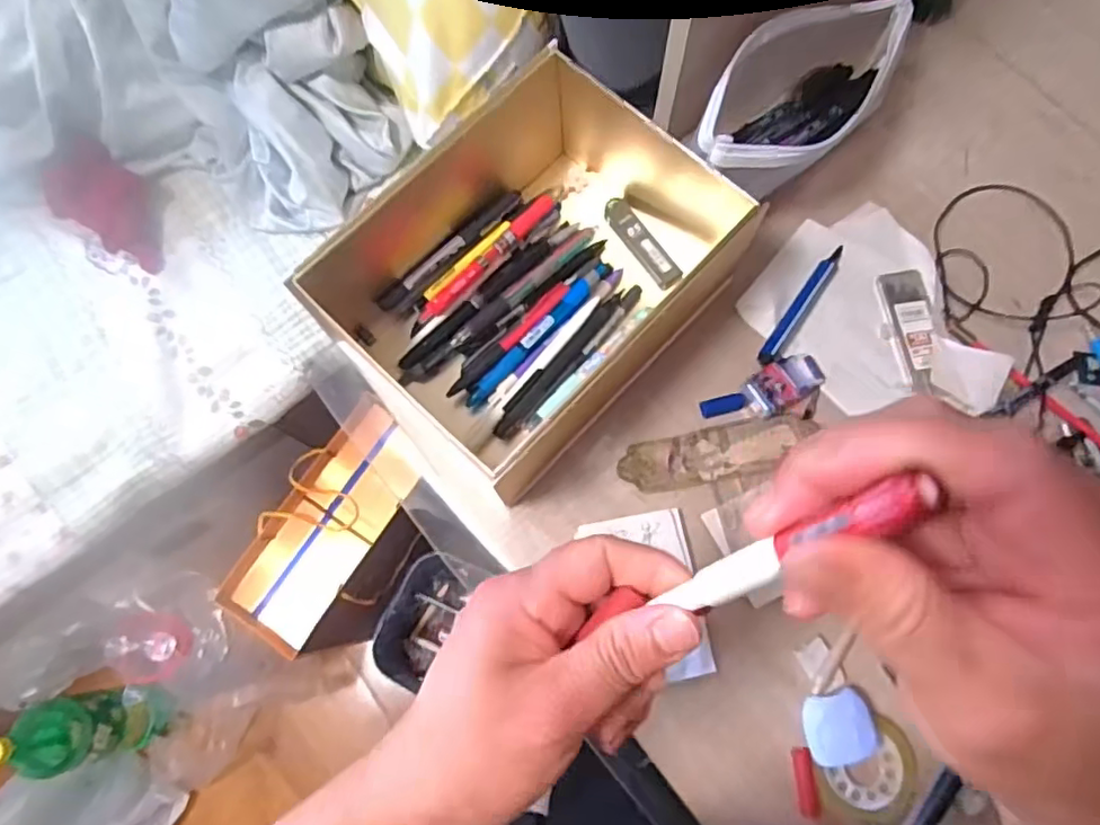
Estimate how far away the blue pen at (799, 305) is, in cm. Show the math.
Edge pixels: (841, 245), (761, 365)
True span across the view: about 10.8 cm
Span in the image = sqrt((841 - 761)^2 + (365 - 245)^2) = 144 px
Focal length: about 670 px
Distance from the camera = focal length * true span / span in the image = 670 * 10.8 / 144 = 50.3 cm
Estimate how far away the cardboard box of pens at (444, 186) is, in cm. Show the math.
Edge pixels: (662, 129), (390, 407)
True span across the view: about 28.2 cm
Span in the image = sqrt((662 - 390)^2 + (407 - 129)^2) = 389 px
Distance from the camera = focal length * true span / span in the image = 670 * 28.2 / 389 = 48.6 cm
